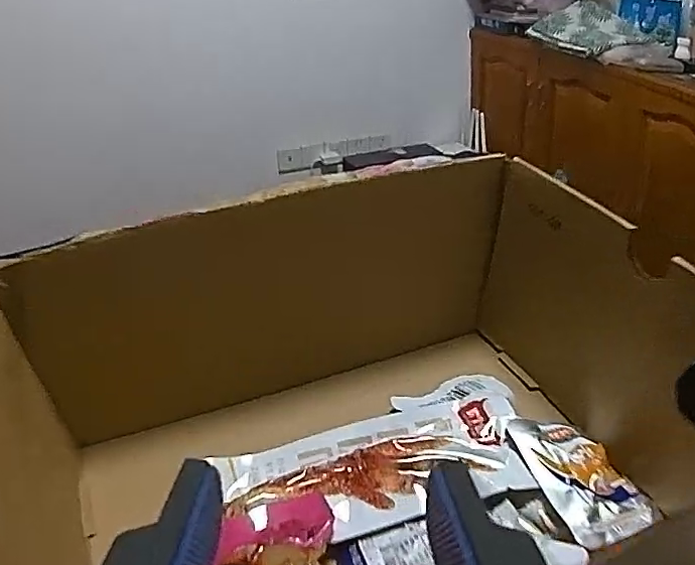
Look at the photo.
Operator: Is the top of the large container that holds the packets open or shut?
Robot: The top of the container is open.
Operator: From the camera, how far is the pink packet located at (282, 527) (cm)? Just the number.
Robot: 25.5
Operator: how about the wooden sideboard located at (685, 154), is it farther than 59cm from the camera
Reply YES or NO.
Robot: YES
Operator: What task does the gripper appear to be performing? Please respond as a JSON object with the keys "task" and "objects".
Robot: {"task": "picking up or placing packaged items in a cardboard box", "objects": ["packaged items", "cardboard box"]}
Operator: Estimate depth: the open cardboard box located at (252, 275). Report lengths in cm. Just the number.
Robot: 32.8
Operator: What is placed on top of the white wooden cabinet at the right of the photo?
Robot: The cabinet is brown rather than white, and various items, including a leaf-patterned cloth or bag and a blue bag, are placed on top of it.
